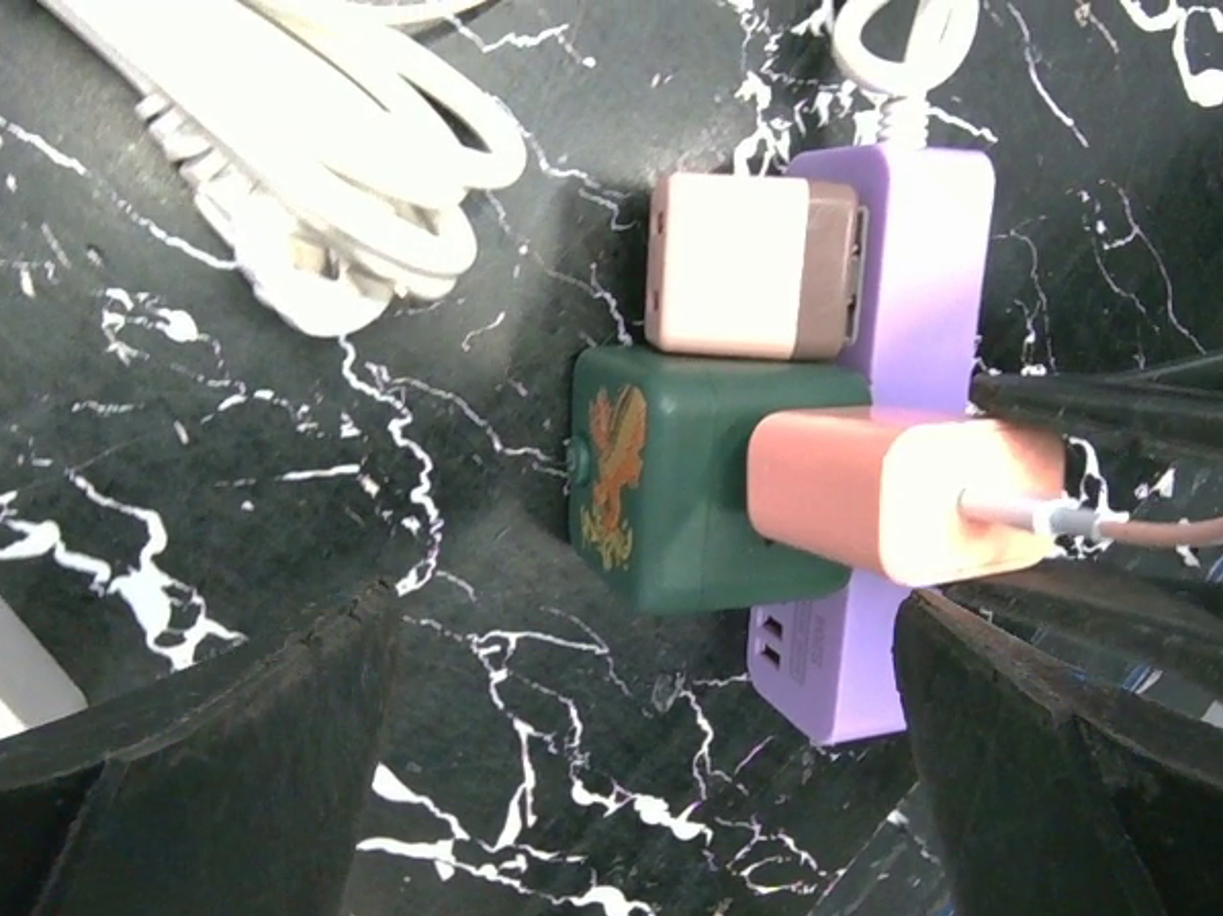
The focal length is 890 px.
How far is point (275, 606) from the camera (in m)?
0.217
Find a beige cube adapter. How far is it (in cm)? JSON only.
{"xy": [755, 236], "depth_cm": 19.7}
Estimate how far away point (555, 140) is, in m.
0.216
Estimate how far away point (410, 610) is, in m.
0.232
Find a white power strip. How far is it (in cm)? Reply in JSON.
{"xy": [322, 158], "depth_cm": 16.5}
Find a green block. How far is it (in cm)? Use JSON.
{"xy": [671, 409], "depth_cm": 18.4}
